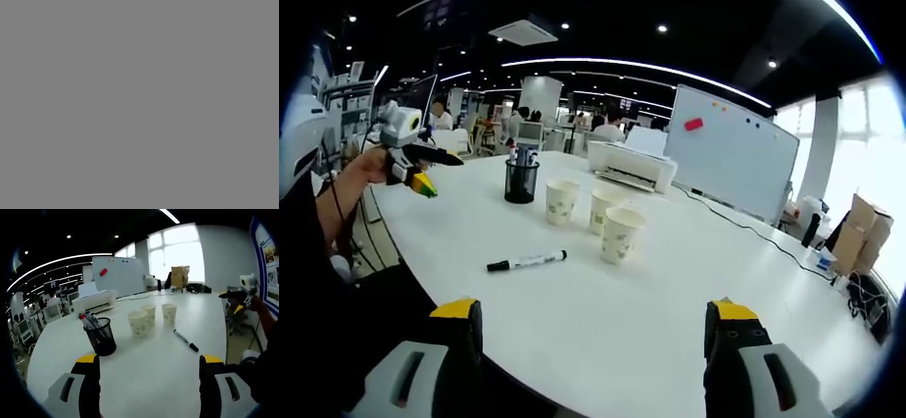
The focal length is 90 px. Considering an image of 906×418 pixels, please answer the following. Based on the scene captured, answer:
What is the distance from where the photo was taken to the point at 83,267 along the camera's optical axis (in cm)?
407.5

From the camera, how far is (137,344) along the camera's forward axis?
0.987ft

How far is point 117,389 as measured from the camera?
0.140 m

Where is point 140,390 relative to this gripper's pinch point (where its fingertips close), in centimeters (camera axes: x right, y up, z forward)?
(-1.2, -11.0, 1.8)

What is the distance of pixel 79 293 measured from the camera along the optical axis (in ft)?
2.537

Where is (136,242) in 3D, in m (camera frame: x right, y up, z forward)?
(-0.394, 2.747, 2.747)

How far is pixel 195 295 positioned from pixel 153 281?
1.635m

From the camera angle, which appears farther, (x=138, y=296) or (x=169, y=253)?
(x=169, y=253)

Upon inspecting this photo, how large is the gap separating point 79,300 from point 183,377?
778mm

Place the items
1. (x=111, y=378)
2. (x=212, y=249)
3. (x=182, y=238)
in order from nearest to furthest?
(x=111, y=378) < (x=212, y=249) < (x=182, y=238)

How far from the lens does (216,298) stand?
0.880m

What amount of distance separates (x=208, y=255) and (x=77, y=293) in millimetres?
3281

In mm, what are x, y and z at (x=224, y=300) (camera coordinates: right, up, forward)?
(1831, 311, 1566)

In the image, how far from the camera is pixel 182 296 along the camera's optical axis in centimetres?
101.5

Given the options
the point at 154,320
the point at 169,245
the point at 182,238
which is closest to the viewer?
the point at 154,320

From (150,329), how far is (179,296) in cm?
81.7

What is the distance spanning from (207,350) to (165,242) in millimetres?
2978

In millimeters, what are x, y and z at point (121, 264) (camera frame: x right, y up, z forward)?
(-383, 719, 1161)

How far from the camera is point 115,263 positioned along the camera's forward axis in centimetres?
109.6

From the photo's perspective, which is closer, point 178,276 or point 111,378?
point 111,378

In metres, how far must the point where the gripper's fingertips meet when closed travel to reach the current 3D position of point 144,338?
0.207

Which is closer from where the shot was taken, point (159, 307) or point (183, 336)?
point (183, 336)

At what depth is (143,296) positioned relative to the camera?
116.7 centimetres

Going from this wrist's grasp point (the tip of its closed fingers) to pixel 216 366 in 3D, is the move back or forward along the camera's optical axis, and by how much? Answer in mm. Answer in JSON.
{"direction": "back", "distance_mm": 67}

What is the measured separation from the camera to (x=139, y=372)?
0.622 ft

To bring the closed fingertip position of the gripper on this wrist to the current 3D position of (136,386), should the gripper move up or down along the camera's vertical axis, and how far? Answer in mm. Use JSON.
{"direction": "down", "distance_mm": 107}

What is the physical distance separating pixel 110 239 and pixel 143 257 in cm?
178.5
